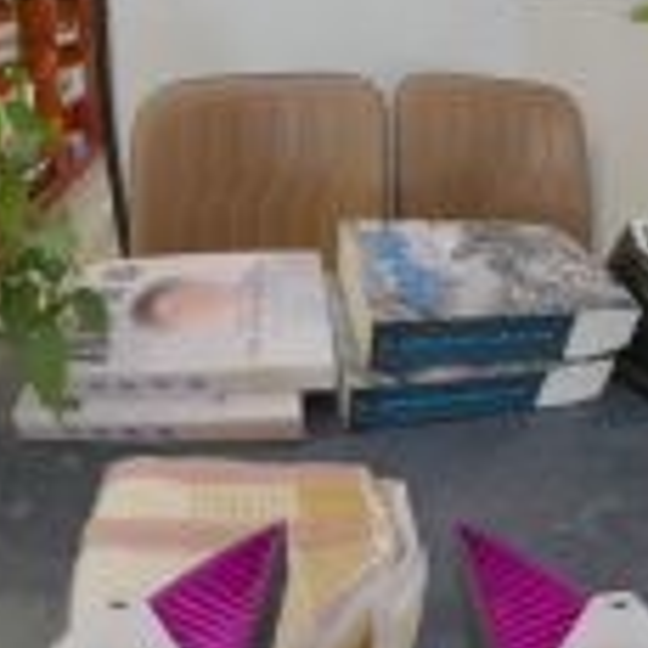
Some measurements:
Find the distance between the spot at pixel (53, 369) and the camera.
27.3 cm or so.

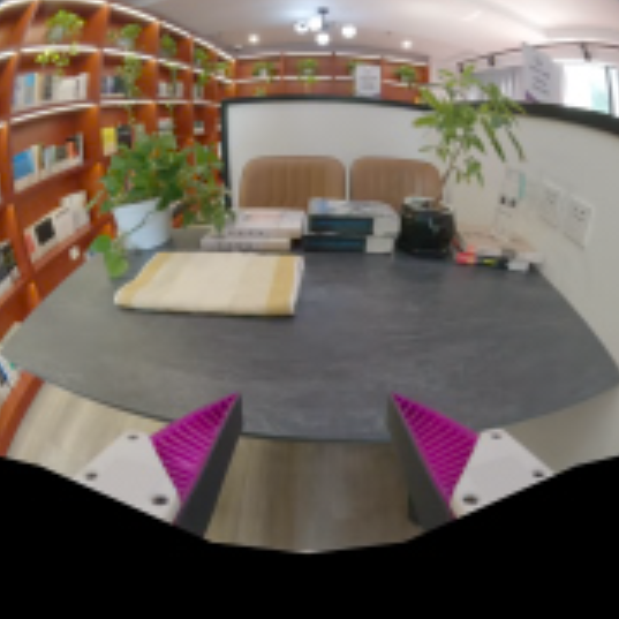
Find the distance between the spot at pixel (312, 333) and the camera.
44.3 cm or so.

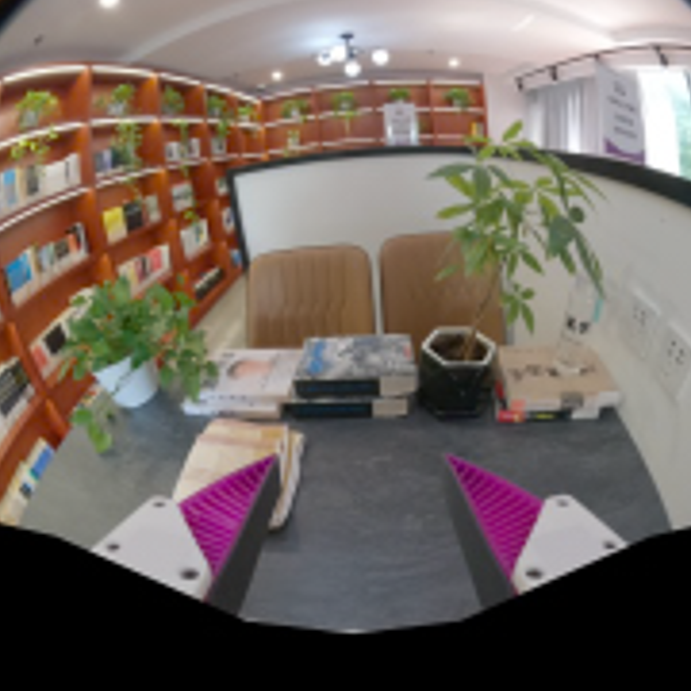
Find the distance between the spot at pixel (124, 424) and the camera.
60.9 cm or so.

